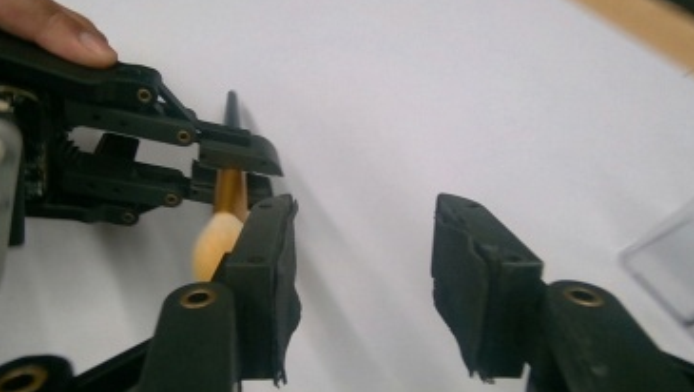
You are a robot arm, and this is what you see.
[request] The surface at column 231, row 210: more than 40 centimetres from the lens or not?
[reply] No.
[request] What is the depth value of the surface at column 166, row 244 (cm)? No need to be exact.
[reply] 23 centimetres.
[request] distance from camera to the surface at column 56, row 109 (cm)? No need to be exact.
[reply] 16 centimetres.
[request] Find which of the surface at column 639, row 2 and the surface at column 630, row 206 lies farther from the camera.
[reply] The surface at column 639, row 2.
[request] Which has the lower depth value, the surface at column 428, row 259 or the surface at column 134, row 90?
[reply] The surface at column 134, row 90.
